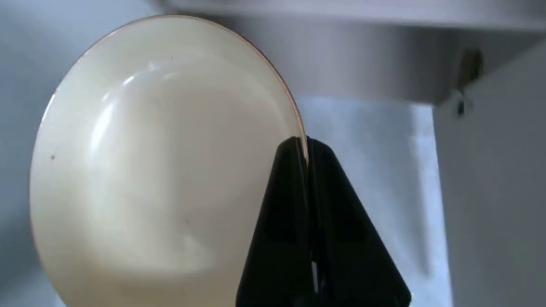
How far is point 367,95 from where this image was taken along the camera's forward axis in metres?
0.58

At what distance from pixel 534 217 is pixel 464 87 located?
22.9 cm

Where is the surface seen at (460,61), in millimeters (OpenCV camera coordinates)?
(297, -145, 470)

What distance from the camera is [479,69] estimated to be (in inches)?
16.02

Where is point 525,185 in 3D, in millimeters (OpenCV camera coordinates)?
(267, 34, 310)

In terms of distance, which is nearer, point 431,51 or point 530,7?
point 530,7

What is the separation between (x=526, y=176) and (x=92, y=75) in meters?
0.39

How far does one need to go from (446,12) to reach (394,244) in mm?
505

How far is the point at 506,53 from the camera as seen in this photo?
342mm

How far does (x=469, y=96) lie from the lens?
1.439 ft

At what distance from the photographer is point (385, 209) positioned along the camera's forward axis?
2.147 feet

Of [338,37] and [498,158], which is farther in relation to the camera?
[338,37]

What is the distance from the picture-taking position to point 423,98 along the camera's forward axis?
0.57 meters

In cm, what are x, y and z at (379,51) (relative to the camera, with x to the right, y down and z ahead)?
(20.0, -19.2, 56.7)

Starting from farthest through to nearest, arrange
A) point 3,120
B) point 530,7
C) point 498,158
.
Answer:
point 3,120 → point 498,158 → point 530,7

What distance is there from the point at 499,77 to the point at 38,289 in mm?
1005

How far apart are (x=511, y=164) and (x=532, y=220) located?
0.07m

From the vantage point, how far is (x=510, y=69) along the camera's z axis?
333 millimetres

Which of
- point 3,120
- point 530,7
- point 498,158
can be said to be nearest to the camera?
point 530,7

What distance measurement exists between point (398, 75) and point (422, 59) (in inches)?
2.06

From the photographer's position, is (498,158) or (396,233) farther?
(396,233)

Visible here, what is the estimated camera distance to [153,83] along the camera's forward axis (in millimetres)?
164

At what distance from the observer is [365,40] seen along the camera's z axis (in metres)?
0.57
